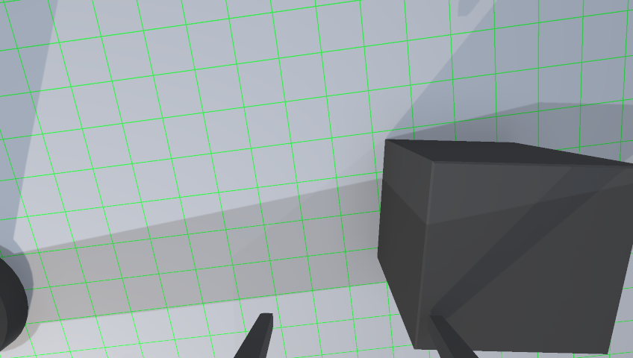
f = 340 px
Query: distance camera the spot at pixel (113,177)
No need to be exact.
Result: The camera is 23 cm from the spot at pixel (113,177).
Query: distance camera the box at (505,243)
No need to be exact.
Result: The camera is 14 cm from the box at (505,243).
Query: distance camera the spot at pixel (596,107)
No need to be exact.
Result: The camera is 22 cm from the spot at pixel (596,107).
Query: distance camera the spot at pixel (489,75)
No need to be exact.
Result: The camera is 21 cm from the spot at pixel (489,75).
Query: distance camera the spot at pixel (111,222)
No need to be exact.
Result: The camera is 23 cm from the spot at pixel (111,222).
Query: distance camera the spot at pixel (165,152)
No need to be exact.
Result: The camera is 22 cm from the spot at pixel (165,152).
